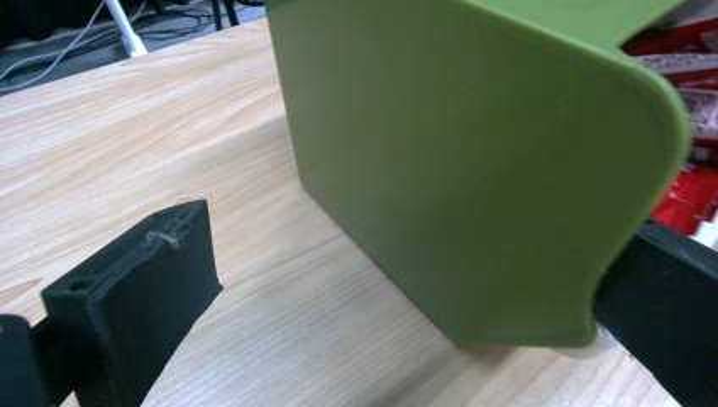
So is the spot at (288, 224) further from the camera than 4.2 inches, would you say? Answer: yes
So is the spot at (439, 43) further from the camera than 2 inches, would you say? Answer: yes
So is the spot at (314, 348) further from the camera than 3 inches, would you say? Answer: yes
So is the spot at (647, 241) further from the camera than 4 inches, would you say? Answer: no
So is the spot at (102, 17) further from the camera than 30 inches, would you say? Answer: yes
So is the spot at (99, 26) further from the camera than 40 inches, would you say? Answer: yes
